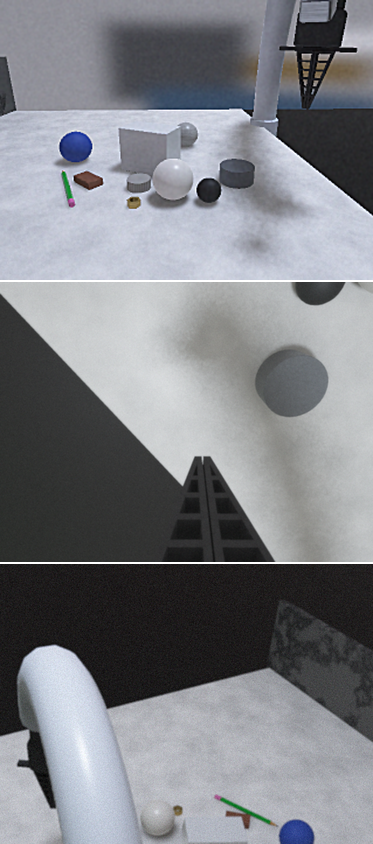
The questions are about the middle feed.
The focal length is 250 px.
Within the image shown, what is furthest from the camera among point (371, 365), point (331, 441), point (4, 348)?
point (4, 348)

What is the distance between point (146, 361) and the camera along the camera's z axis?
10.43 inches

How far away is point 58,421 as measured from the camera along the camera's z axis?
117.7 cm

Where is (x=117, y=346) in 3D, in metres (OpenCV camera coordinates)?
(-0.071, -0.077, 0.257)

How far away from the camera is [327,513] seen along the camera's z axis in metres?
0.37

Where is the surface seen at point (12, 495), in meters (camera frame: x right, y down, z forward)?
(-0.941, 0.397, 1.359)

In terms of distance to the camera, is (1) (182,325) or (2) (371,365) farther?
(2) (371,365)

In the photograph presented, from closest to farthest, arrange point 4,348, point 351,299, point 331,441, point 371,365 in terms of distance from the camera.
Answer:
1. point 351,299
2. point 371,365
3. point 331,441
4. point 4,348

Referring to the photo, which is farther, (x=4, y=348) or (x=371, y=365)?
(x=4, y=348)

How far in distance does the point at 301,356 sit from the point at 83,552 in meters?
1.76

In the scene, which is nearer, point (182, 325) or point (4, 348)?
point (182, 325)

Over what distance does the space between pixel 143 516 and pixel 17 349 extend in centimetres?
104.0

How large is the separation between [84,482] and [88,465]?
0.11 meters

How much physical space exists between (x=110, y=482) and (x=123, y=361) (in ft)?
3.90

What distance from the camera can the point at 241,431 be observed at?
0.30 m

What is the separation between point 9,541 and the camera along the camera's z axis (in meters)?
1.51

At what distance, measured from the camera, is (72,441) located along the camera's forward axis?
122.5 centimetres

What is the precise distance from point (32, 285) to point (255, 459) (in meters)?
0.30

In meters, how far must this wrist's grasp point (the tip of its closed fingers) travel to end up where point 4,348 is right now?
1.21

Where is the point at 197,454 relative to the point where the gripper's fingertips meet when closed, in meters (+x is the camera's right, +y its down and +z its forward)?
(0.005, 0.017, 0.174)

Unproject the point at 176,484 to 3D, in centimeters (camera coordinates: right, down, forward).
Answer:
(-5.5, 33.7, 135.6)

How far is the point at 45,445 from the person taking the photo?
1.23 metres

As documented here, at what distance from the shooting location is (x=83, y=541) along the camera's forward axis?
1.53m

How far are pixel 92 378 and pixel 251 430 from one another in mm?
190

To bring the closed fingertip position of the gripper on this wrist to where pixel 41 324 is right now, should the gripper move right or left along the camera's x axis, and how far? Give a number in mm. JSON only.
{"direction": "left", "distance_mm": 151}

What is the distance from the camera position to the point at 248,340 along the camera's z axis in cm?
25.8
